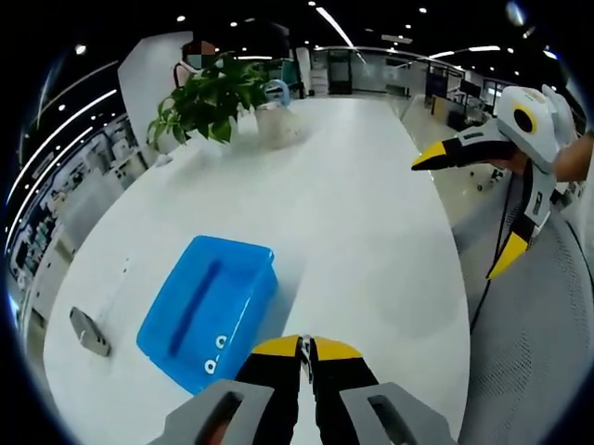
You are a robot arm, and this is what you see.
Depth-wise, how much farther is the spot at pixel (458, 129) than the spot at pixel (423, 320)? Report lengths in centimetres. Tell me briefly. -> Close to 266.9 cm.
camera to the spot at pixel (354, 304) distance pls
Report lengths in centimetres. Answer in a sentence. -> It's about 20.9 cm away.
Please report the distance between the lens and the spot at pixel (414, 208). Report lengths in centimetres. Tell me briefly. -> Roughly 30.2 cm.
